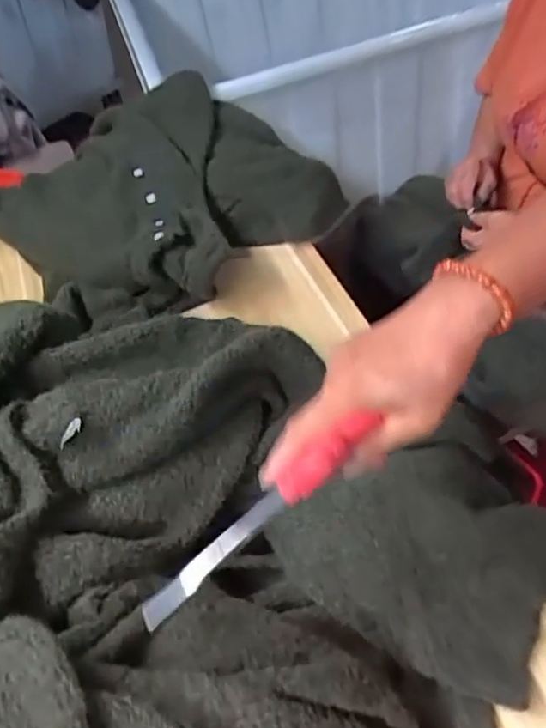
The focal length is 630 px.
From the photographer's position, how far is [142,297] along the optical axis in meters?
0.84

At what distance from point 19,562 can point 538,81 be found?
2.693ft

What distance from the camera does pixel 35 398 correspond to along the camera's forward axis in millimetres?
532

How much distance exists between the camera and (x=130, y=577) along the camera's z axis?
0.48 meters

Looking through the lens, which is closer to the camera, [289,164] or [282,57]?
[289,164]

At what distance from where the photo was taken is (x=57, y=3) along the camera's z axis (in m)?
2.05

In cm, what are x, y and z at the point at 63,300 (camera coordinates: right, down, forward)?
(-24.7, -7.6, 75.5)

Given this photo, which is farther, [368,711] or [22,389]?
[22,389]

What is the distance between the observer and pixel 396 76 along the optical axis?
46.15 inches

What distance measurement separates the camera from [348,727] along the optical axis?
1.339ft

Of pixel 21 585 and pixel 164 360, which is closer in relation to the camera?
pixel 21 585

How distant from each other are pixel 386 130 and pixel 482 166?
1.497 feet

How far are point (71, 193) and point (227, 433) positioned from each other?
1.846 feet

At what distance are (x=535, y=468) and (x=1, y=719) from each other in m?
1.08

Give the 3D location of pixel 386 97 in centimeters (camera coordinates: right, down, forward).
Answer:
(22.0, -51.4, 120.3)

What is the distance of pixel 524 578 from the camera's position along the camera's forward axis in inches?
21.07

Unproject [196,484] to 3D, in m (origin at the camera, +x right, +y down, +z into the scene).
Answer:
(-0.065, 0.102, 0.537)

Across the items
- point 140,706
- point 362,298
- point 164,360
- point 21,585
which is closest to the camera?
point 140,706

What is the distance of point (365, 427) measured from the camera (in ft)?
1.22

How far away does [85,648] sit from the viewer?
0.41 m

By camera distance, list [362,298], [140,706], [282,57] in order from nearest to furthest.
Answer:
[140,706], [362,298], [282,57]

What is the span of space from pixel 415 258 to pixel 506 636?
597mm

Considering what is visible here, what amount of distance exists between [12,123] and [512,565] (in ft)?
4.62
